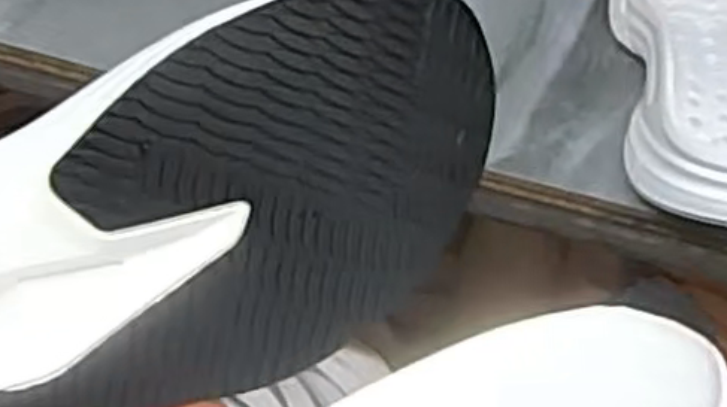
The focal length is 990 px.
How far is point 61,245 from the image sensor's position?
27.9 cm

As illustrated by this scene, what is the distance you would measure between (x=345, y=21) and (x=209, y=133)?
2.10 inches

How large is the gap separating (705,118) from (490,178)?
0.382ft

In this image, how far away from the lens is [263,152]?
11.61 inches

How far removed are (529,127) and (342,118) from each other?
11.98 inches

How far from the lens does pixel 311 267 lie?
311 mm

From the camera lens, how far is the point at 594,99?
610 millimetres

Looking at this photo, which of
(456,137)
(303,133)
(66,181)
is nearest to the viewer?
(66,181)

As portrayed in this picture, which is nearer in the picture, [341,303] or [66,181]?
[66,181]

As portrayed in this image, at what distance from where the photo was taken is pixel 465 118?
1.115 ft

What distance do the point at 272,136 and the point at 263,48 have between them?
0.086 ft

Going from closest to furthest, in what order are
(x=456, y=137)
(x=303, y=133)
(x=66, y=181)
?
(x=66, y=181)
(x=303, y=133)
(x=456, y=137)

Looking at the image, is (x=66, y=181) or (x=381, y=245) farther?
(x=381, y=245)

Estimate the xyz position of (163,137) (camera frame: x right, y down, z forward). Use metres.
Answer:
(-0.057, -0.019, 0.280)

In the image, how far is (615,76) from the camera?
623mm

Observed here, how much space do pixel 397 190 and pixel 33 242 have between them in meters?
0.116

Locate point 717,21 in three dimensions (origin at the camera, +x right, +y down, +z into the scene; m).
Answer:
(0.206, -0.107, 0.627)

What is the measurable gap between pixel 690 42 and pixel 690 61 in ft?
0.057

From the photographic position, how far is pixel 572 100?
0.609m

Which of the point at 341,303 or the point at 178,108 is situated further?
the point at 341,303

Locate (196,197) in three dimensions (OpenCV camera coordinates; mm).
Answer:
(-49, -2, 289)

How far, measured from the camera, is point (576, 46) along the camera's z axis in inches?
25.11

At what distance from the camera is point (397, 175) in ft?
1.053
